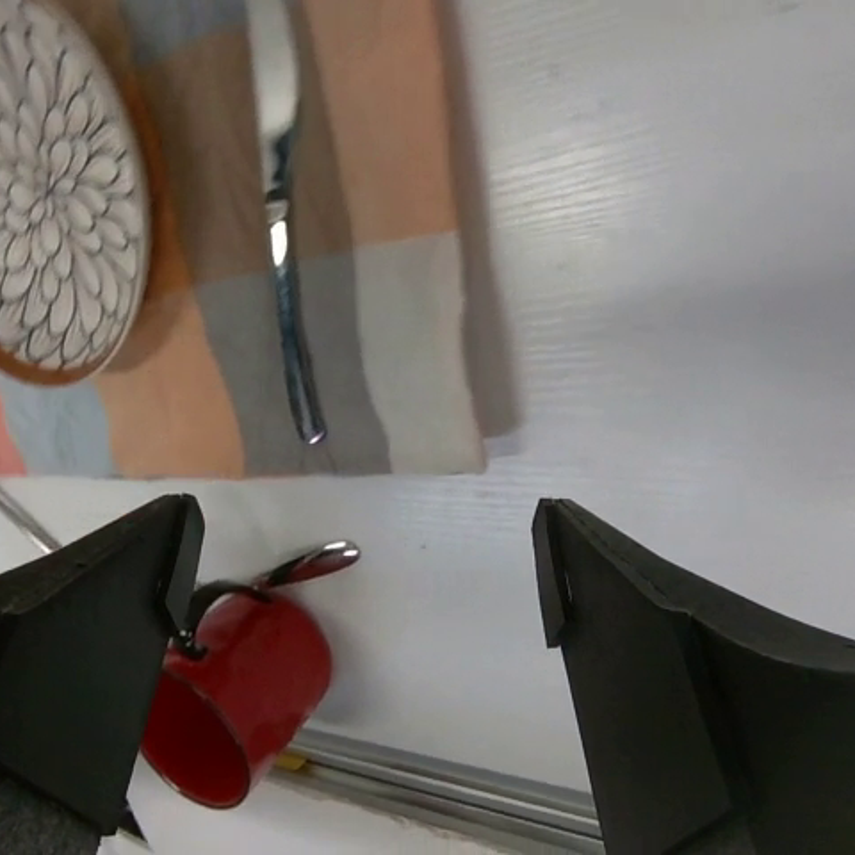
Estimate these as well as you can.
**Moving forward 10 inches along where it's aimed, does the hand stay short of the cloth at (191, 401)?
A) Yes B) No**
B)

**How far is the patterned plate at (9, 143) from the end of the gripper fingers?
A) 21.9 inches B) 13.8 inches**
B)

**How much farther forward along the gripper's pointing direction is the knife than the fingertips?
A) 18.6 inches B) 8.9 inches**
B)

**Relative to my gripper, is the knife on the left or the right?
A) right B) left**
B)

